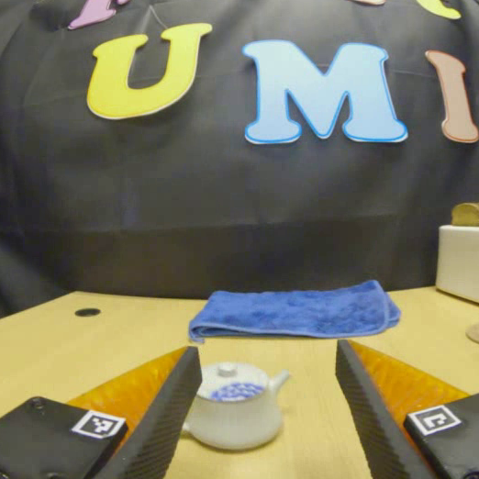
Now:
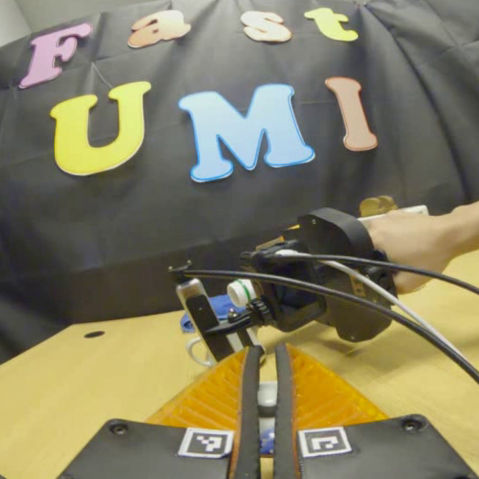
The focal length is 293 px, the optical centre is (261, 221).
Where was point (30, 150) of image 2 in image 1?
[63, 90]
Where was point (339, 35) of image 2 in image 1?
[439, 10]
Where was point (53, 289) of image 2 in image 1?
[58, 249]
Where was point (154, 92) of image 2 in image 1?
[215, 35]
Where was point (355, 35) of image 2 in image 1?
[457, 14]
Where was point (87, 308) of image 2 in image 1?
[95, 277]
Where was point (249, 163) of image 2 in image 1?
[322, 130]
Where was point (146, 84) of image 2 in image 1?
[206, 26]
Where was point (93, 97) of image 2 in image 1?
[143, 37]
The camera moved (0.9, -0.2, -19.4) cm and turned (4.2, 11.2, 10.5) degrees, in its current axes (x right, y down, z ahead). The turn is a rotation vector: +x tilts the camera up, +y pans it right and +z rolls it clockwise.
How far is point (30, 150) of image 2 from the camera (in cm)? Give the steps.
Match in image 1: (63, 90)
Lens distortion: too large to triangulate
Estimated depth ≈ 71.9 cm
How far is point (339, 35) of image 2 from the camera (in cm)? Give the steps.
Match in image 1: (439, 10)
Lens distortion: too large to triangulate
Estimated depth ≈ 97.5 cm
